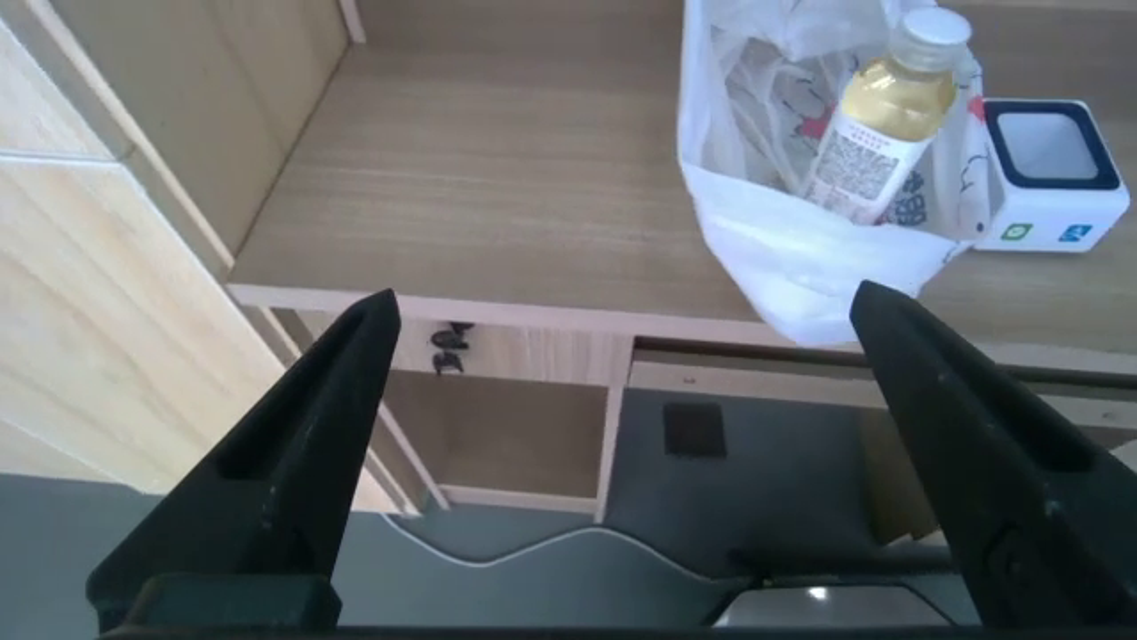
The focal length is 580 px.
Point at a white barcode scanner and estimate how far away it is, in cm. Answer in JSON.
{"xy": [1059, 194], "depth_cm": 43.3}
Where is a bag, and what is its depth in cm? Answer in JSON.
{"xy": [775, 52], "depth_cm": 58.3}
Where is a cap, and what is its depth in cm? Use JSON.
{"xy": [930, 38], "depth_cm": 32.3}
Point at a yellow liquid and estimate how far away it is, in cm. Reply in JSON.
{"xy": [898, 98], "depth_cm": 35.1}
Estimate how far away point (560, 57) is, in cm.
62.0
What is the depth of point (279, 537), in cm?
7.9
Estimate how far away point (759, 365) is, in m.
0.518
